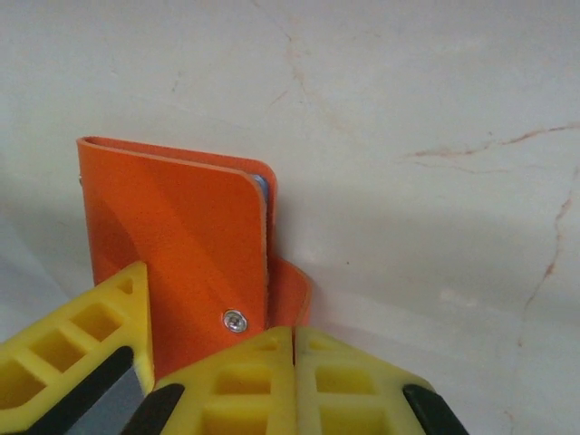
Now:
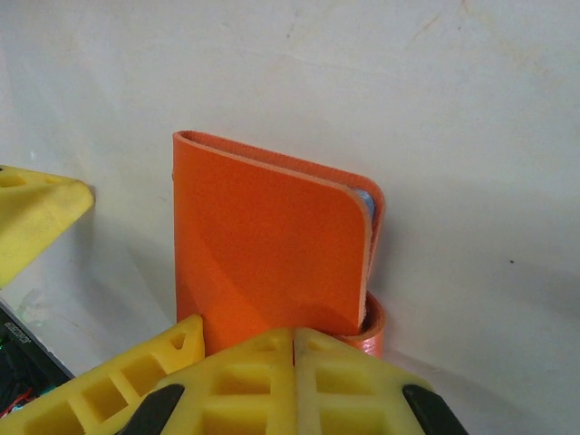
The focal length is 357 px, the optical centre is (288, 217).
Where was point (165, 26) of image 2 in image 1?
[52, 64]
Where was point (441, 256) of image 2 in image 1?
[303, 263]
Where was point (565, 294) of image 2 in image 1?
[380, 282]
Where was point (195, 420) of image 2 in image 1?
on the gripper
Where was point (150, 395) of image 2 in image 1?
on the gripper
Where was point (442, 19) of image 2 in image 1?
[289, 94]
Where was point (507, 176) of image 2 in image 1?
[339, 205]
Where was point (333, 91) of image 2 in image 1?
[214, 138]
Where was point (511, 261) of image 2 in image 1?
[348, 263]
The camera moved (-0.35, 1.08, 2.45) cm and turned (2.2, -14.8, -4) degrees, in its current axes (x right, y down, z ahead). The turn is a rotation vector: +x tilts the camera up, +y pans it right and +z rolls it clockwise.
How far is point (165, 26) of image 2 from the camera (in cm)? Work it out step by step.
Match in image 1: (52, 64)
Lens distortion: small
Without the rotation = (52, 64) rotated by (-2.2, 14.8, 4) degrees = (179, 86)
Disparity in y = 86 - 26 = 60 px
Pixels from centre = 86 - 217 = -131 px
Depth = (focal length × move down - pixels from centre × move ahead) / disparity = (357 × 1.08 - (-131) × 2.45) / 60 = (385.56 - (-320.95)) / 60 = 706.51 / 60 = 11.8 cm
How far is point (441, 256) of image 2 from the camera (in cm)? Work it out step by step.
Match in image 1: (303, 263)
Lens distortion: small
Without the rotation = (303, 263) rotated by (-2.2, 14.8, 4) degrees = (395, 284)
Disparity in x = 395 - 441 = -46 px
Pixels from centre = 395 - 288 = 107 px
Depth = (focal length × move right - pixels from centre × move ahead) / disparity = (357 × (-0.35) - 107 × 2.45) / (-46) = (-124.95 - 262.15) / (-46) = -387.1 / (-46) = 8.4 cm
